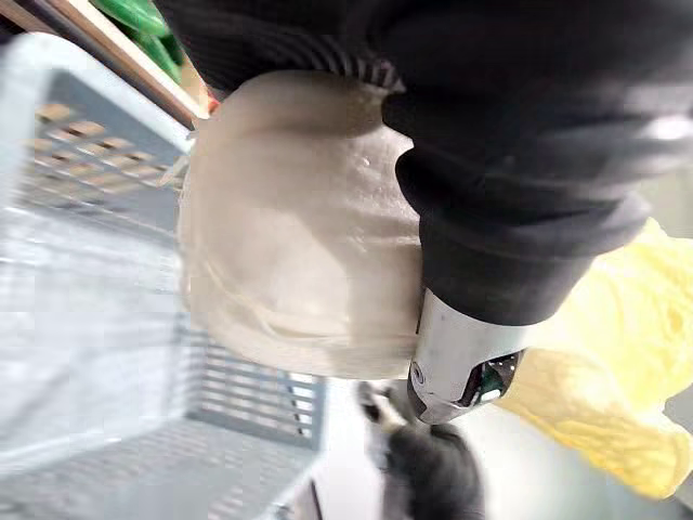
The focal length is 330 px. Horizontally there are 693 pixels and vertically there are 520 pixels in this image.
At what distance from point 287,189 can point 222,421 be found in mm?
427

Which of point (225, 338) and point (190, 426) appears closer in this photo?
point (225, 338)

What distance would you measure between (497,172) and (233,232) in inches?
2.62

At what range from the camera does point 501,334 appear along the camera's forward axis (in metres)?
0.075

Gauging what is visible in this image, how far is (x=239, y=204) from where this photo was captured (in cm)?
8.6

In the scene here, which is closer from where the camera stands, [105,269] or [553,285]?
[553,285]

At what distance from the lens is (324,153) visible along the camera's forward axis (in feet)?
0.274

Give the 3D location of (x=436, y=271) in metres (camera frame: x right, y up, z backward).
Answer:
(0.019, 0.000, -0.075)

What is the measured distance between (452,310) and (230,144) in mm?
69

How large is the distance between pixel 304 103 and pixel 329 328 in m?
0.059

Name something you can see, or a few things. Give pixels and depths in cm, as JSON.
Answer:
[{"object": "dark hand cover", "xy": [521, 183], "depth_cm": 5.3}]

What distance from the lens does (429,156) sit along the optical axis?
6.5cm

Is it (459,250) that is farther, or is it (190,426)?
(190,426)

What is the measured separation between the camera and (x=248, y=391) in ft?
1.399

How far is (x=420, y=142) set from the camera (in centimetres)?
6.3

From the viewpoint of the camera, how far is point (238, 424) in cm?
41.5

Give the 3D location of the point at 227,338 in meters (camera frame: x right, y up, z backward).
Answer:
(-0.039, -0.021, -0.099)

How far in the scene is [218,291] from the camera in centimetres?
9.4
